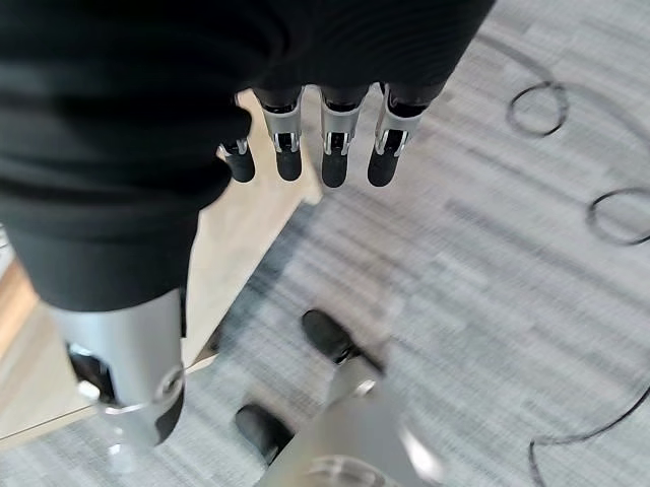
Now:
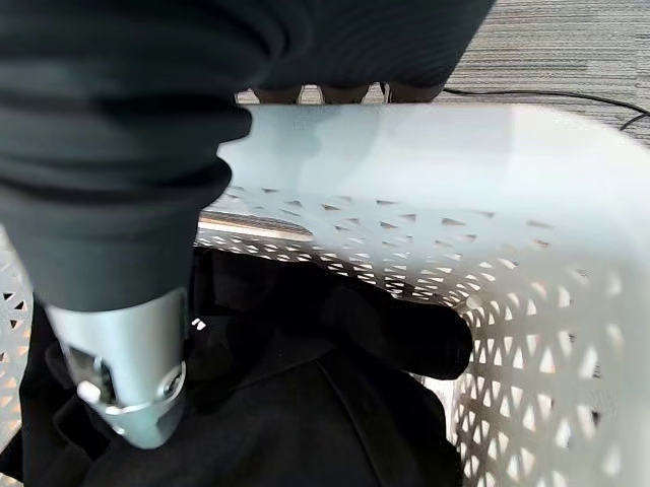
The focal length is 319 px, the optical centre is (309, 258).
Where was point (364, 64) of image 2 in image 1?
on the gripper
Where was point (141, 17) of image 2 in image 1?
on the gripper
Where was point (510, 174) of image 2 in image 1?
out of view
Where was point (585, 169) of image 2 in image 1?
out of view
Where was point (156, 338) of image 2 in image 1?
on the gripper
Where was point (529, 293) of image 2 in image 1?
out of view
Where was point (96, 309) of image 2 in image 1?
on the gripper
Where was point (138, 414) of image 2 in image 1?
on the gripper
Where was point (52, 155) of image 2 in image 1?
on the gripper
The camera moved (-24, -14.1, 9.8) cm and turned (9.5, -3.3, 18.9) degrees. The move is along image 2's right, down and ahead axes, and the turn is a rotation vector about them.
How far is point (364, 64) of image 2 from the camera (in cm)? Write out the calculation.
Same point in image 1: it moves with the camera, so can't triangulate
Estimated depth ≈ 8.0 cm
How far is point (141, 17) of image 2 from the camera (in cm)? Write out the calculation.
Same point in image 1: it moves with the camera, so can't triangulate
Estimated depth ≈ 4.1 cm
